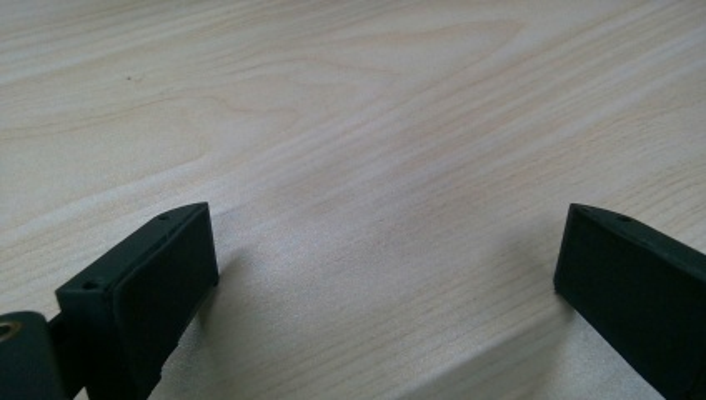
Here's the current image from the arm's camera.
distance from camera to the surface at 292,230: 10 cm
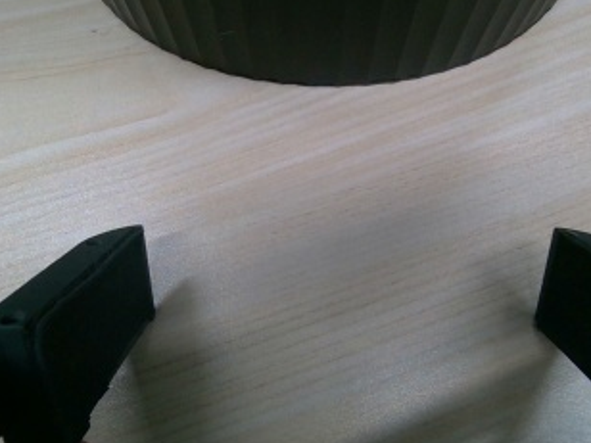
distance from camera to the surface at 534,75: 13 cm
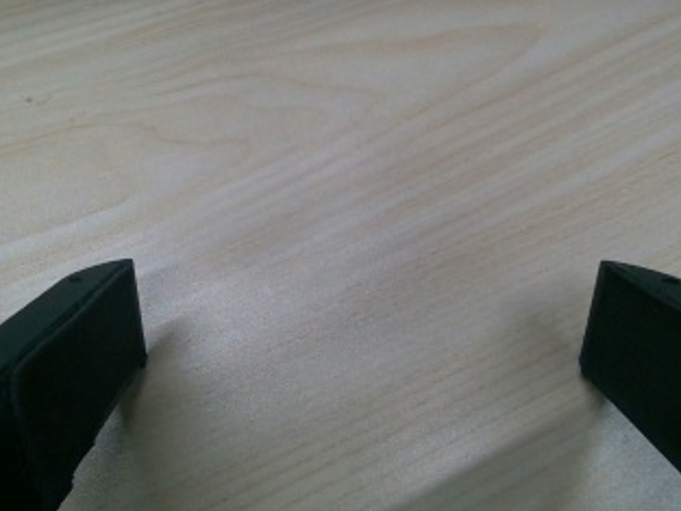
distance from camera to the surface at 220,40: 14 cm
